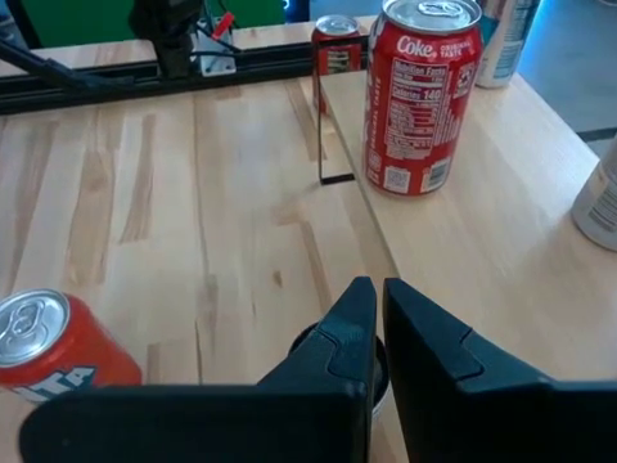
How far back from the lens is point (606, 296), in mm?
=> Approximately 239 mm.
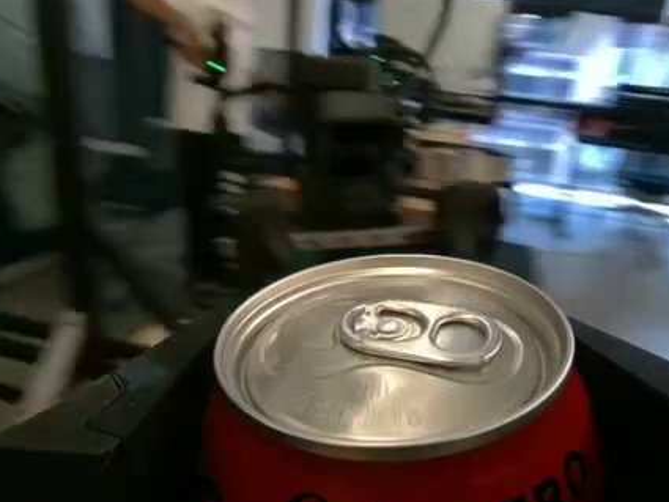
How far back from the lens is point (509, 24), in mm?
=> Approximately 3550 mm.
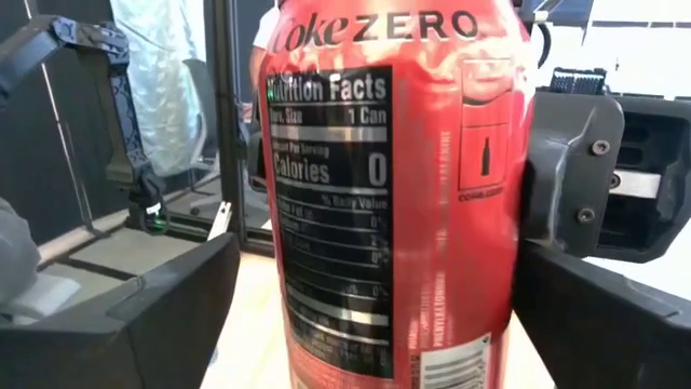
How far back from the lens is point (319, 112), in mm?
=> Approximately 69 mm.
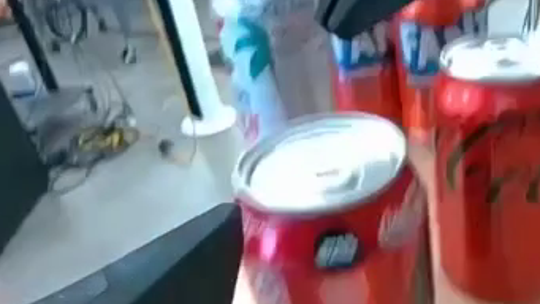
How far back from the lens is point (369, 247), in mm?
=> Approximately 146 mm.
